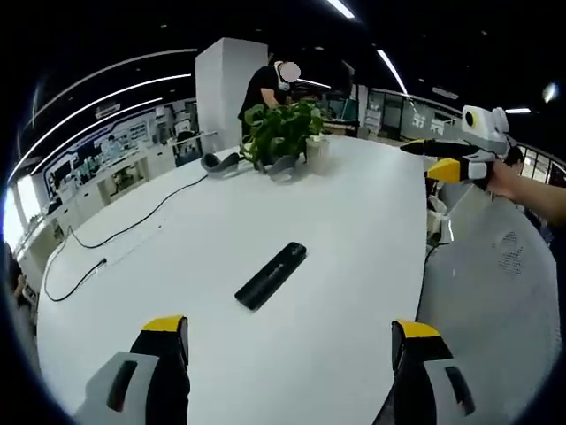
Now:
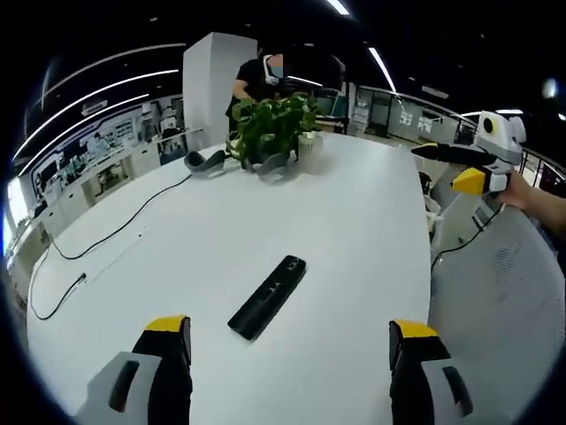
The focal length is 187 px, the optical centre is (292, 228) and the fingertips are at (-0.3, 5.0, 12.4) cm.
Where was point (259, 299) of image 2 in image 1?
[263, 275]
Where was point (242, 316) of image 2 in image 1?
[248, 289]
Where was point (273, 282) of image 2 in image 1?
[277, 263]
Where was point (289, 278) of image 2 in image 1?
[291, 260]
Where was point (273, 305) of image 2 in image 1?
[275, 281]
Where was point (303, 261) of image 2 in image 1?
[304, 247]
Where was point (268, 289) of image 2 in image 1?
[272, 268]
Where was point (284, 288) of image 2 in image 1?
[286, 268]
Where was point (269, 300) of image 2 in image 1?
[272, 277]
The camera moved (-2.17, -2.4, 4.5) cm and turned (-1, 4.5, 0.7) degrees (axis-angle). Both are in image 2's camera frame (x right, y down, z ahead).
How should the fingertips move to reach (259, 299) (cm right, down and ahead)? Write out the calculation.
In image 1: (263, 275)
Lens distortion: too large to triangulate
Depth: about 23.6 cm
Right of the camera: about -4.5 cm
Down from the camera: about 9.4 cm
From the fingertips = (right, down, depth) - fingertips = (-4.5, 9.4, 23.6) - (-0.3, 5.0, 12.4) = (-4.2, 4.4, 11.2) cm
Would closing now pinch that exact spot? no
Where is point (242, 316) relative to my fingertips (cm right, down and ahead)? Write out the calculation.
In image 1: (248, 289)
Lens distortion: too large to triangulate
Depth: about 21.4 cm
Right of the camera: about -6.4 cm
Down from the camera: about 11.2 cm
From the fingertips = (right, down, depth) - fingertips = (-6.4, 11.2, 21.4) - (-0.3, 5.0, 12.4) = (-6.1, 6.2, 9.0) cm
Would closing now pinch that exact spot? no
